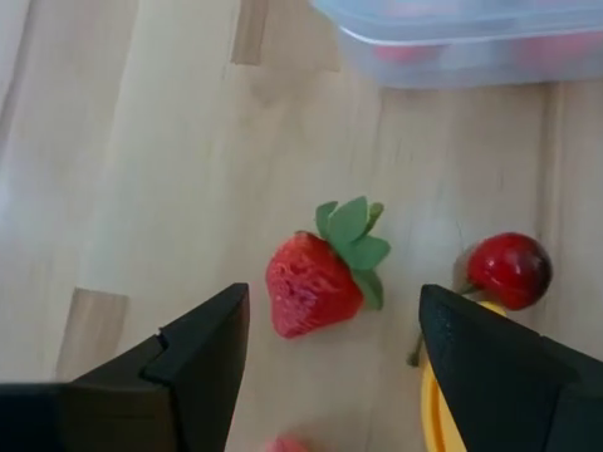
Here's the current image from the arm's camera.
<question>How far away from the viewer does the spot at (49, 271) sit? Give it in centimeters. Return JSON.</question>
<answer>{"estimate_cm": 15.5}</answer>
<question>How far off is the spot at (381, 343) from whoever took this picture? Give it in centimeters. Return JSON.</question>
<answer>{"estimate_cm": 13.7}</answer>
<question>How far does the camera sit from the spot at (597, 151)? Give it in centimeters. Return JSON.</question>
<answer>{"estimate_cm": 14.0}</answer>
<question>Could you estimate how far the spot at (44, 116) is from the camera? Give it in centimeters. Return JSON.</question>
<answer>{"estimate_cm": 16.7}</answer>
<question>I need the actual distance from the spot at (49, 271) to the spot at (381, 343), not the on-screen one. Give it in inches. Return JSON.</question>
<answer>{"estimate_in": 5.0}</answer>
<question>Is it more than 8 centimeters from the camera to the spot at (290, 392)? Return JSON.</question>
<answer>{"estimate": true}</answer>
